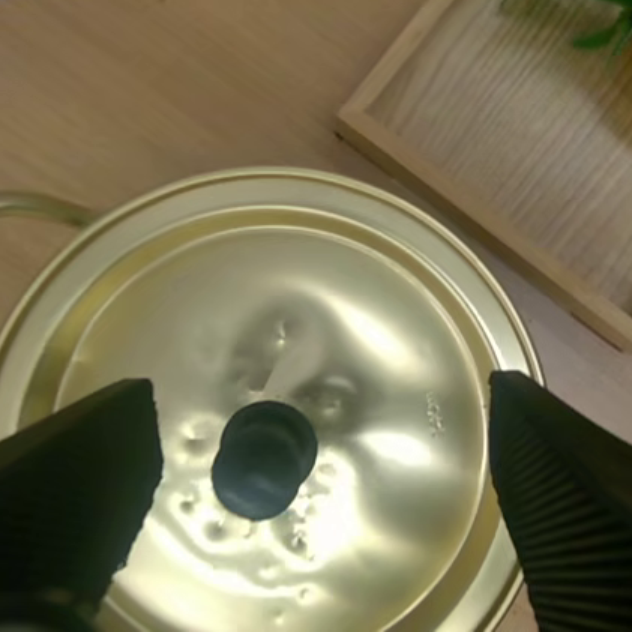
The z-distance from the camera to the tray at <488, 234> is 23.7 cm.
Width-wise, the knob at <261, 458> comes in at 2.4 cm.
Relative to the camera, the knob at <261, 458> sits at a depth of 14.5 cm.
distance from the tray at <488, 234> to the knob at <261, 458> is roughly 13.1 cm
